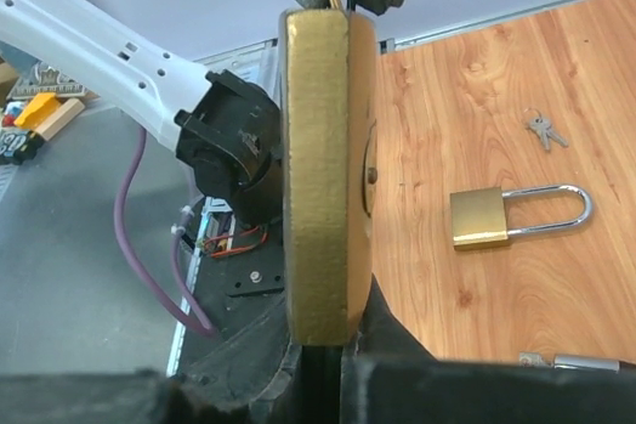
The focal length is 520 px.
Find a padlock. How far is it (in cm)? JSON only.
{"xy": [481, 230], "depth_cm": 43.3}
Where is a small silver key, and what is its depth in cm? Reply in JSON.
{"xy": [541, 125], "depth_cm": 49.3}
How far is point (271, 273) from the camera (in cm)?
48.3
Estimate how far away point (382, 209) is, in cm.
49.7
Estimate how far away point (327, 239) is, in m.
0.091
